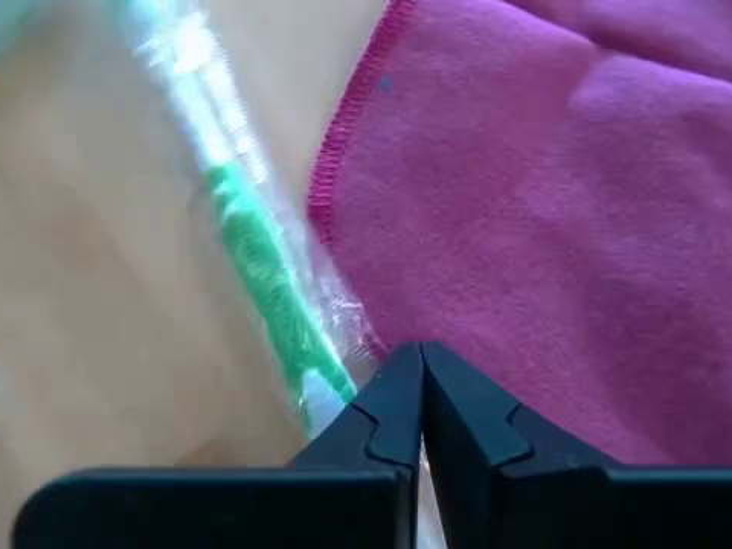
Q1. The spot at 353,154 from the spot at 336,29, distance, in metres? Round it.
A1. ~0.03 m

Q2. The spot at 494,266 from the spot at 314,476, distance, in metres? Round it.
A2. ~0.08 m

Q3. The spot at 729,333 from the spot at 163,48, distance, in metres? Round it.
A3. ~0.13 m

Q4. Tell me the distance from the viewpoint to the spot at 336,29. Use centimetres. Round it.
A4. ~10 cm

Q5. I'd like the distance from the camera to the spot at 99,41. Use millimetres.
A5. ~104 mm

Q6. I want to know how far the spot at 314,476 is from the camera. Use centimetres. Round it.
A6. ~3 cm

